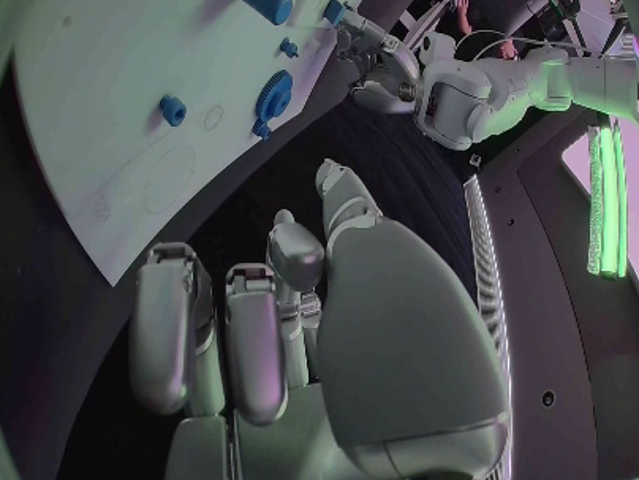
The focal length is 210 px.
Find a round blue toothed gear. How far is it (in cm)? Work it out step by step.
Location: (276, 97)
Edges: (254, 131), (288, 74)
Size in pixels = sqrt((288 - 254)^2 + (131 - 74)^2) = 66 px
True size ≈ 7.5 cm
Distance from the camera = focal length * true size / size in pixels = 210 * 7.5 / 66 = 23.9 cm
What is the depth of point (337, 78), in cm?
46.4
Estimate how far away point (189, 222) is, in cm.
25.9
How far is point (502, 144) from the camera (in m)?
2.231
